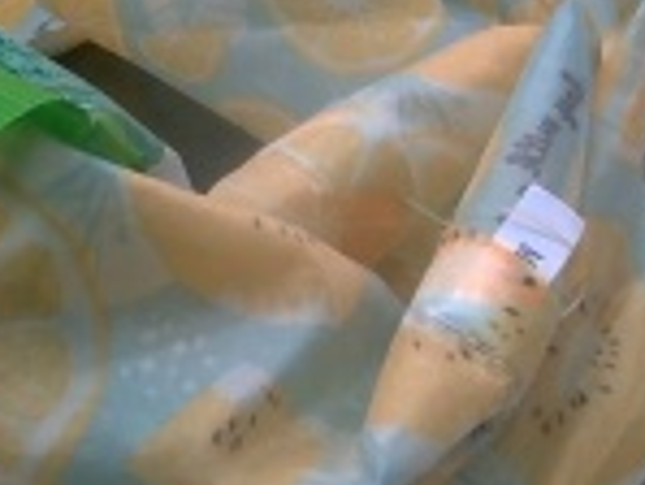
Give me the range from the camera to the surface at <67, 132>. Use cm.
13
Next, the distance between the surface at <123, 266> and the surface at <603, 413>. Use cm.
9
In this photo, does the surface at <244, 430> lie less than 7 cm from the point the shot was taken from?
nope
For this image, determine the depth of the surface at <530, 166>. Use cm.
15
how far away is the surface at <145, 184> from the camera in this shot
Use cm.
14
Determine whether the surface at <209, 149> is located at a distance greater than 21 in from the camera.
nope
